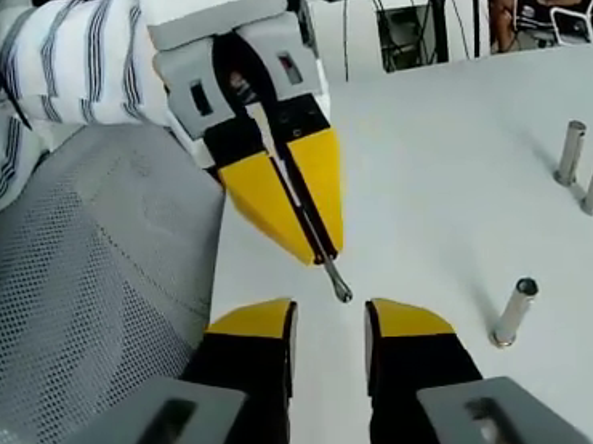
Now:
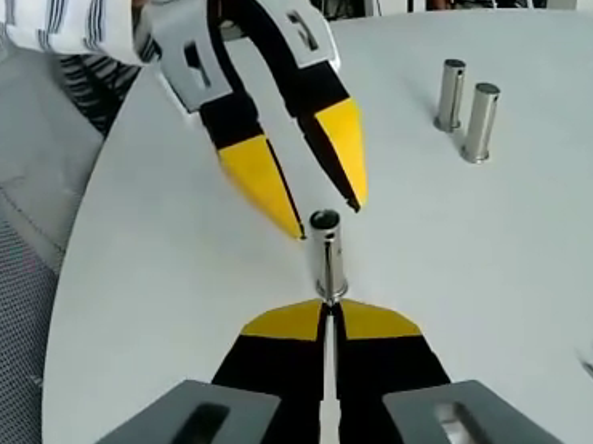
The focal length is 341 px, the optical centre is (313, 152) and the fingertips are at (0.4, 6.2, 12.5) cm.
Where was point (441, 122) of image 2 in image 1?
[561, 177]
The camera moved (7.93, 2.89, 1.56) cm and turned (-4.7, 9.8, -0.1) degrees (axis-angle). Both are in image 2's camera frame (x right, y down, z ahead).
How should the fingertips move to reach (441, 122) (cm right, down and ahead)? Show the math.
In image 1: (561, 177)
Lens distortion: too large to triangulate
Estimated depth ~ 30.2 cm
Right of the camera ~ 11.9 cm
Down from the camera ~ -2.8 cm
Offset = (right, down, depth) - fingertips = (11.9, -2.8, 30.2) - (0.4, 6.2, 12.5) = (11.5, -9.0, 17.7) cm
Would the fingertips close on that exact spot? no
